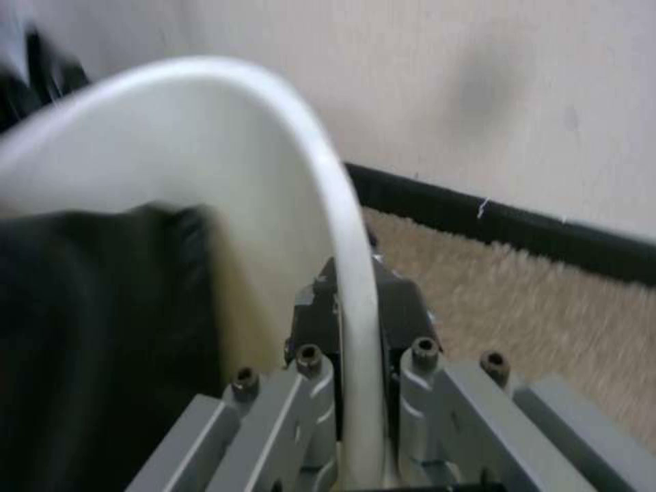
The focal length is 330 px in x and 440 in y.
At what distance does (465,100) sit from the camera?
34.4 centimetres

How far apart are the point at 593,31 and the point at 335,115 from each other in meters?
0.27

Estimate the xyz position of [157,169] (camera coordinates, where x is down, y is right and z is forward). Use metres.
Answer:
(-0.033, -0.099, 0.193)

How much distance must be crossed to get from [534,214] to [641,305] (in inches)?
4.90

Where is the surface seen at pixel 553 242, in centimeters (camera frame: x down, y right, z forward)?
(-0.3, 26.1, 38.1)

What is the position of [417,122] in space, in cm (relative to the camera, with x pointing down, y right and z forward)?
(-10.8, 10.5, 38.8)

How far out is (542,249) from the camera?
0.39 meters

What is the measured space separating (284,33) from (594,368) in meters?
0.43

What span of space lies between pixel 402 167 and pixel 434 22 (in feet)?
0.51

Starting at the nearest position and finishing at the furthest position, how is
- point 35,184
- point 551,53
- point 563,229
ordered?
point 35,184, point 551,53, point 563,229

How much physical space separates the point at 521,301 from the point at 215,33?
0.45 metres

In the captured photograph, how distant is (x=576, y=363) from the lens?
13.44 inches

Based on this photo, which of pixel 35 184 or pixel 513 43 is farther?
pixel 513 43

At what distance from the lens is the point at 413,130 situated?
0.40 meters

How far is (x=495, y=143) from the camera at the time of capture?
0.36 metres

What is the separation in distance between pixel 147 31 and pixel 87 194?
379mm

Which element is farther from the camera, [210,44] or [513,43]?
[210,44]

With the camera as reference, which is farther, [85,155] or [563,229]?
[563,229]

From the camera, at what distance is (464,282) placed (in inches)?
16.07

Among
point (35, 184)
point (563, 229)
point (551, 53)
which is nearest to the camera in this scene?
point (35, 184)

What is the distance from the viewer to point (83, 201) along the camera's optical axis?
186 millimetres

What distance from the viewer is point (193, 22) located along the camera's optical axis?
428mm

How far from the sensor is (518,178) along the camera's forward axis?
0.38 m
